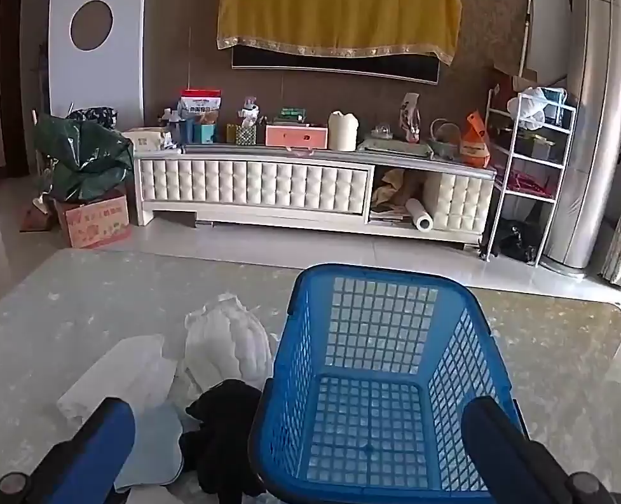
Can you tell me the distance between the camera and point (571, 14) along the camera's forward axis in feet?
4.675

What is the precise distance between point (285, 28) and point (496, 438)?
1.892 m

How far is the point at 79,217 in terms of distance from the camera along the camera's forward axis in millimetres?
1457

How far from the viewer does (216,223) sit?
1.831 m

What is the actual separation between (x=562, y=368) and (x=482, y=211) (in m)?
1.356

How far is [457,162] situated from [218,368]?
1.529 m

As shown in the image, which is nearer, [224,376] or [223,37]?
[224,376]

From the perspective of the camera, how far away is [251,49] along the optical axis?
1.679 metres

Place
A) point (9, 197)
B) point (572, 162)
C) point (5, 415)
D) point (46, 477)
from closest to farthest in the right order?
1. point (46, 477)
2. point (5, 415)
3. point (572, 162)
4. point (9, 197)

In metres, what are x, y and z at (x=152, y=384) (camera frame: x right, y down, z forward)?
(-0.165, 0.136, 0.366)

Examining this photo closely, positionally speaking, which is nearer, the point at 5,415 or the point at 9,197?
the point at 5,415

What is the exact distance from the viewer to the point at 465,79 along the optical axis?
1.699 metres

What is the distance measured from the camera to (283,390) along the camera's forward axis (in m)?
0.244

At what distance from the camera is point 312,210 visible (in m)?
1.729

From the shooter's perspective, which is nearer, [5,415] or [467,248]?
[5,415]

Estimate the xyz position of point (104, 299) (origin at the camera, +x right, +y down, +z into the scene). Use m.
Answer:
(-0.309, 0.066, 0.526)

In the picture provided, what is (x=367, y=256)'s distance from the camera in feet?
5.360

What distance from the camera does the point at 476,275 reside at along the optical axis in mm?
1571

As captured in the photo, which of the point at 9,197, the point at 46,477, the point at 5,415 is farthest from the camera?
the point at 9,197

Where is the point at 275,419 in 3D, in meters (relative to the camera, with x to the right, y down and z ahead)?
(-0.021, 0.100, 0.219)

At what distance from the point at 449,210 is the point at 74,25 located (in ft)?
7.354

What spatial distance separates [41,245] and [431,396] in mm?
1859

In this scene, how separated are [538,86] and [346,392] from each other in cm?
167.2
